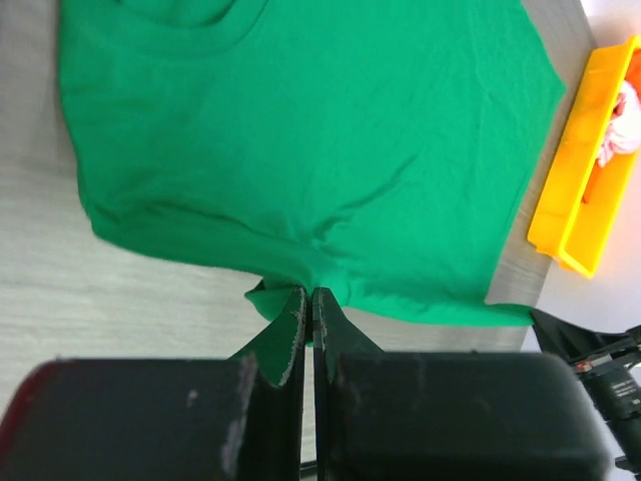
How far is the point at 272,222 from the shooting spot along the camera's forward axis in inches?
12.58

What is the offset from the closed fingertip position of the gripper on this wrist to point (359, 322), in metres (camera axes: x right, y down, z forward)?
(0.044, 0.068, 0.278)

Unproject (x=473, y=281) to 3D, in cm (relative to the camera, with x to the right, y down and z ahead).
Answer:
(22.3, 5.6, 57.7)

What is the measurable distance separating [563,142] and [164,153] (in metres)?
0.661

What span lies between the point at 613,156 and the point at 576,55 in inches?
10.80

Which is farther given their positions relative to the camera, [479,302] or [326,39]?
[479,302]

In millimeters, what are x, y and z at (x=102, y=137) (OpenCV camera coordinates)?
(-127, -61, 226)

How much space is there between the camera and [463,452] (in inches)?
1.17

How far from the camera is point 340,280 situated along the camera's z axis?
1.259ft

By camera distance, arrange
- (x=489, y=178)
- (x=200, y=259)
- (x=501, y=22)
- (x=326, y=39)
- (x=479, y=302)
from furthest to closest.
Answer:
1. (x=479, y=302)
2. (x=489, y=178)
3. (x=501, y=22)
4. (x=326, y=39)
5. (x=200, y=259)

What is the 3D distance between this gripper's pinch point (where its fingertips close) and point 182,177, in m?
0.156

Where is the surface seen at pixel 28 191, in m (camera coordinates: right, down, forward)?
(-0.160, -0.028, 0.212)

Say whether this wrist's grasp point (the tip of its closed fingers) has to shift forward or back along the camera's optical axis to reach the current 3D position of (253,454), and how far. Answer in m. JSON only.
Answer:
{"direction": "back", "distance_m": 0.111}

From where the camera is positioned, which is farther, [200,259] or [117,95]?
[200,259]

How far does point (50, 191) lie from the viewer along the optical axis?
0.716 feet

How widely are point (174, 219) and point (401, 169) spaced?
24.0 centimetres

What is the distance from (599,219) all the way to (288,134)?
0.755 m

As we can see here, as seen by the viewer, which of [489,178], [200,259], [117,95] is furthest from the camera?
[489,178]

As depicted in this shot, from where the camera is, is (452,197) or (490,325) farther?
(490,325)

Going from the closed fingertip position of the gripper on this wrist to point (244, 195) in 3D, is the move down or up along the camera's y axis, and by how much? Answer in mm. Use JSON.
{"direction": "up", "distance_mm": 53}

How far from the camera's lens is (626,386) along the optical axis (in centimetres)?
47.7

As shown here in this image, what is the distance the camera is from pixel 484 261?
1.911ft

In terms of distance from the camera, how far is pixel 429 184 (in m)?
0.446

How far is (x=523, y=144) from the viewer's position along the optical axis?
577 mm

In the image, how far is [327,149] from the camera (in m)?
0.338

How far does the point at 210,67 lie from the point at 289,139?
80mm

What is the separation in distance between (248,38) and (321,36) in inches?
2.62
